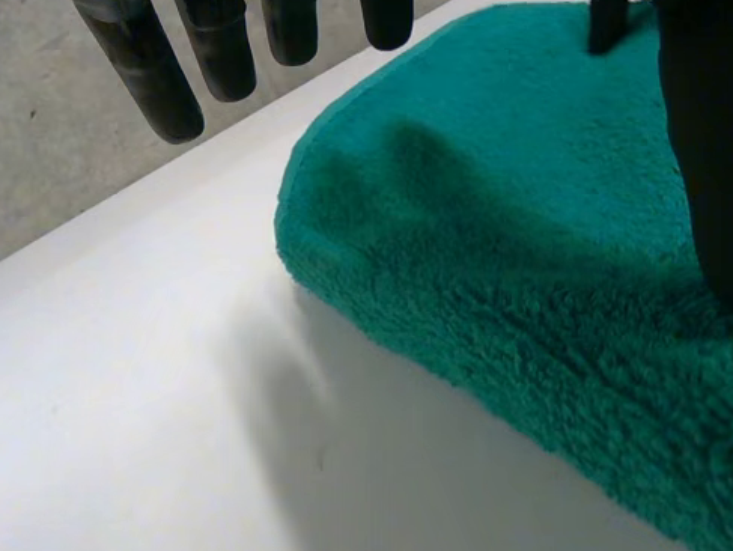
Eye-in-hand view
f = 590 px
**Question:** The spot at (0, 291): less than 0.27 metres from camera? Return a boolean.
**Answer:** False

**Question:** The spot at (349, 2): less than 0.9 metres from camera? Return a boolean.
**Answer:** True

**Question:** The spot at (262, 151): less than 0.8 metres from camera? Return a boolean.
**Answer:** True

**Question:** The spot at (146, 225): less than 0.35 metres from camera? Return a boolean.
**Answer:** False

